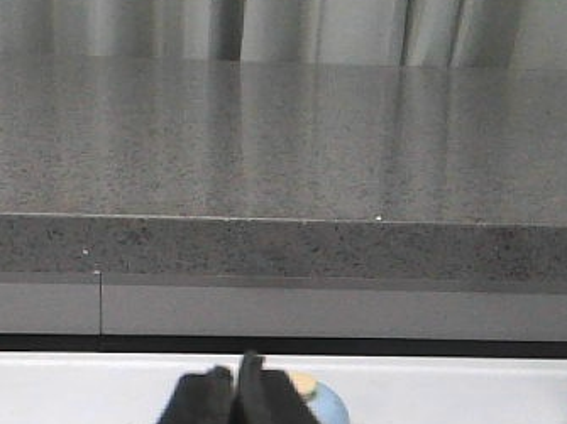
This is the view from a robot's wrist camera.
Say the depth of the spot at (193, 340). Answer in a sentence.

The distance between the lens and the spot at (193, 340) is 55.7 cm.

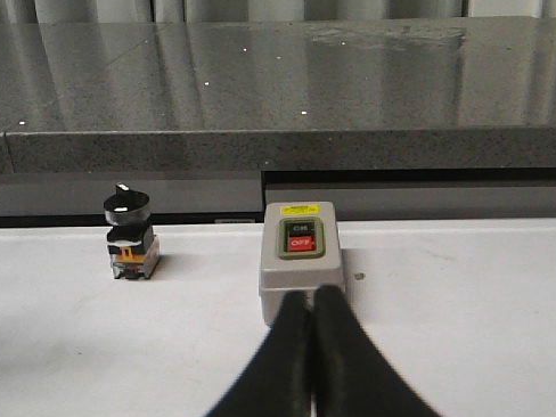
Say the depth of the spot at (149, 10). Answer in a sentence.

The distance between the lens and the spot at (149, 10) is 105.3 cm.

